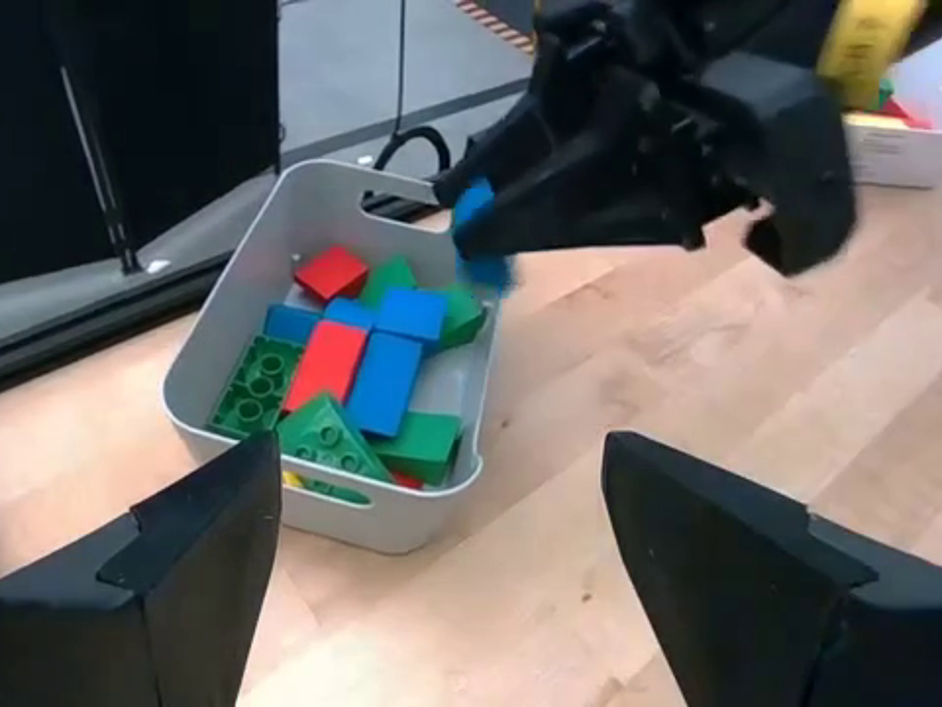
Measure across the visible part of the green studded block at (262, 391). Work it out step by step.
Physical span: about 3.1 cm
Edge pixels: (232, 377), (282, 401)
Span in the image = sqrt((282 - 232)^2 + (401 - 377)^2) = 55 px
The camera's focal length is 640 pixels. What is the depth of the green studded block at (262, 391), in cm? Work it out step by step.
Distance from the camera = focal length * physical span / span in the image = 640 * 3.1 / 55 = 36.1 cm
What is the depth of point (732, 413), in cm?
38.8
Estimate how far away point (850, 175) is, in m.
0.160
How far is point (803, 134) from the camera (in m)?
0.154
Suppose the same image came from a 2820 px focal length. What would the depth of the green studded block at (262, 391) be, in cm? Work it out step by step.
Distance from the camera = focal length * physical span / span in the image = 2820 * 3.1 / 55 = 158.9 cm
